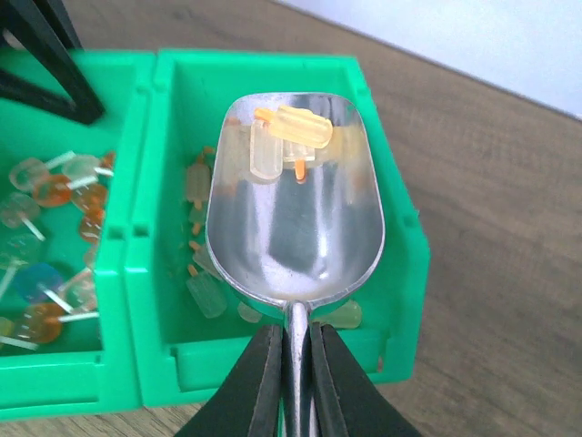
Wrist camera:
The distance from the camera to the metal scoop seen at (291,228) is 0.12 meters.
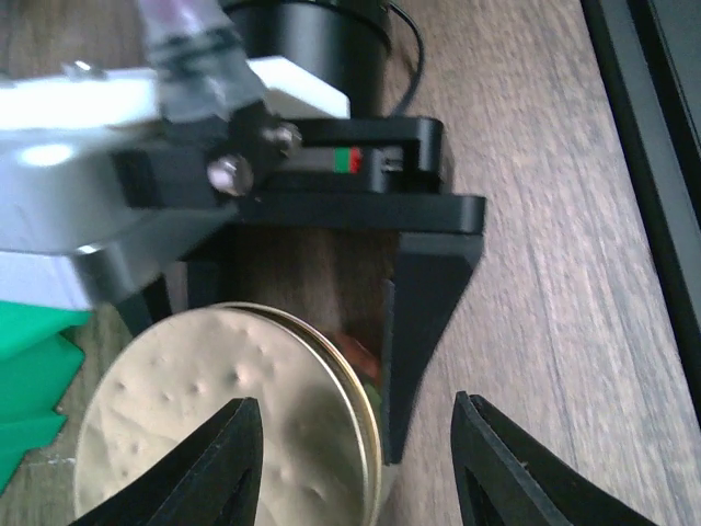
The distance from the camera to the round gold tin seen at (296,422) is 0.11 meters.
